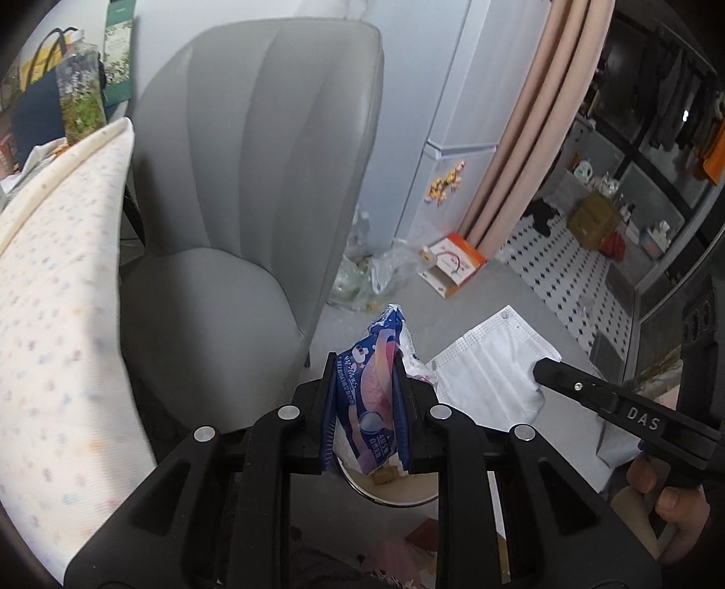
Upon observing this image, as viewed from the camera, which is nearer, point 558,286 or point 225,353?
point 225,353

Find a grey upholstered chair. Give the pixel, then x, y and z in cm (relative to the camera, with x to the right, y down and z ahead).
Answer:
[254, 190], at (-18.2, -16.7, 42.4)

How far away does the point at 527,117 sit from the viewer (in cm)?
77.9

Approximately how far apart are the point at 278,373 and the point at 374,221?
781 mm

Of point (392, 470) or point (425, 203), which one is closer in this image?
point (392, 470)

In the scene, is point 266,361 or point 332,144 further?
point 266,361

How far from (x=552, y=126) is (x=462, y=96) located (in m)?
0.453

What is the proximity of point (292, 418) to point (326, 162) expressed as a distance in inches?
11.77

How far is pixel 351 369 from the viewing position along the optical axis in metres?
0.106

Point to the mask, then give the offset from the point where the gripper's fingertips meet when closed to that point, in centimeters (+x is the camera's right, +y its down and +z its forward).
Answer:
(492,376), offset (9.9, 3.1, 5.7)

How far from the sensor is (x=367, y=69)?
0.829ft

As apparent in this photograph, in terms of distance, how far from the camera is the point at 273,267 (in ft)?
1.633

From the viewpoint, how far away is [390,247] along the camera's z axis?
0.907 m

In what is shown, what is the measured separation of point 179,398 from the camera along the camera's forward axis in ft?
1.113

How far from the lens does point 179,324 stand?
41.3 centimetres

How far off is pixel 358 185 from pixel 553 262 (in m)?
1.739

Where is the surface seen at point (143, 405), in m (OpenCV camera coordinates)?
(-0.290, 0.152, 0.259)

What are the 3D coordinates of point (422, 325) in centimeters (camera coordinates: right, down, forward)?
(23.3, 13.4, 105.2)

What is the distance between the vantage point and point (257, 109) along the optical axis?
1.139 feet
